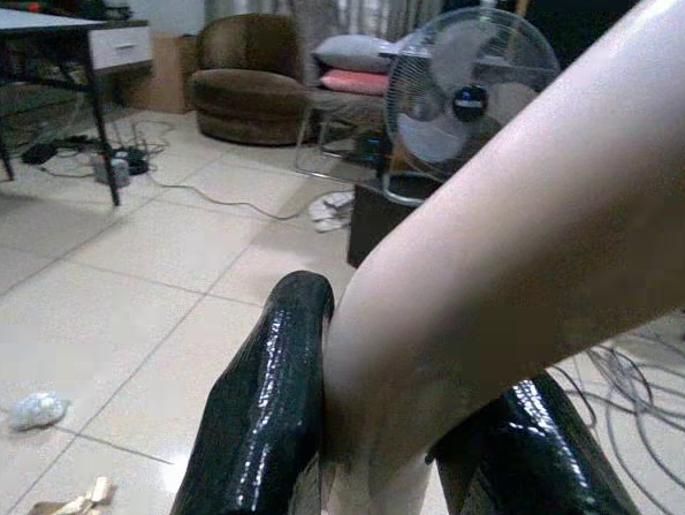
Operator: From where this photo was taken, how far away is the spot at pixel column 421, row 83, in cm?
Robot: Approximately 120.3 cm.
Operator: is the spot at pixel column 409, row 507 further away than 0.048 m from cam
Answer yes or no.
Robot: Yes.
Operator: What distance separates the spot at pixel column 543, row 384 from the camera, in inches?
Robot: Approximately 2.6 in.
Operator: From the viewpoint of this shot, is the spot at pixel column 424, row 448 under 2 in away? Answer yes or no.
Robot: No.
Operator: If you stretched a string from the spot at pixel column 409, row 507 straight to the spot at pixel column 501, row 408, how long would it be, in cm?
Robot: Approximately 4.1 cm.
